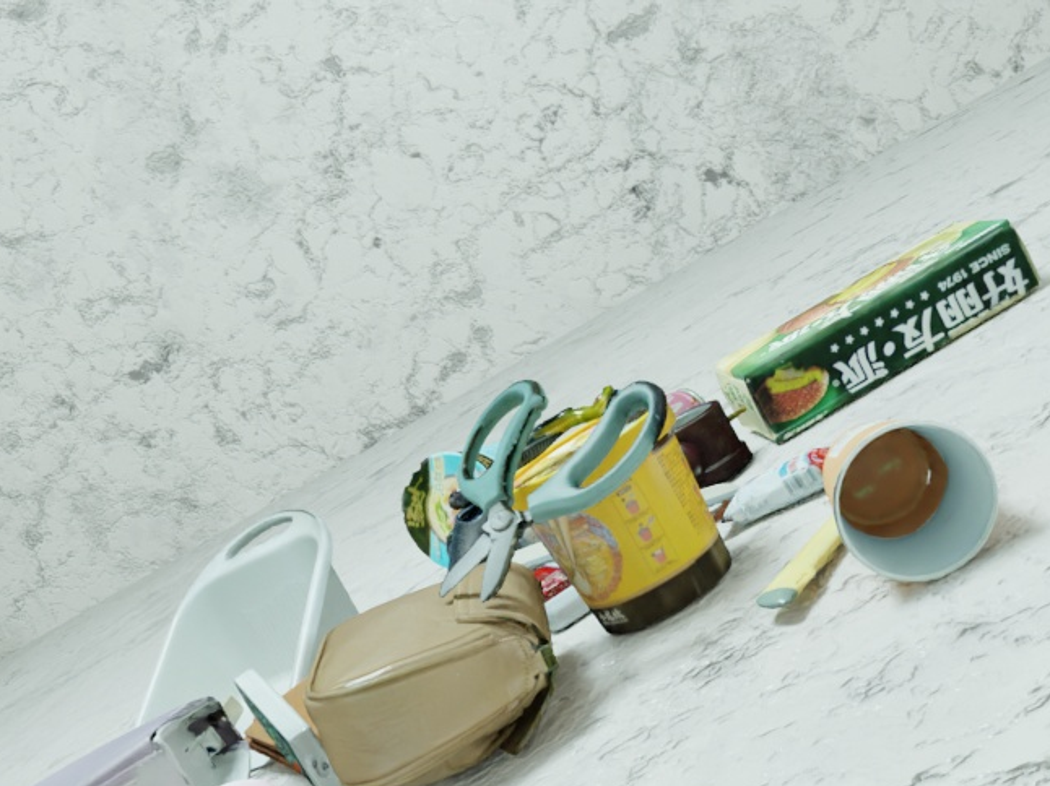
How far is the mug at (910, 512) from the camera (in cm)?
76.8
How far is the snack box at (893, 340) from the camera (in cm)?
118.3
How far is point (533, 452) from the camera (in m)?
0.896
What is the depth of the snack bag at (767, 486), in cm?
97.7
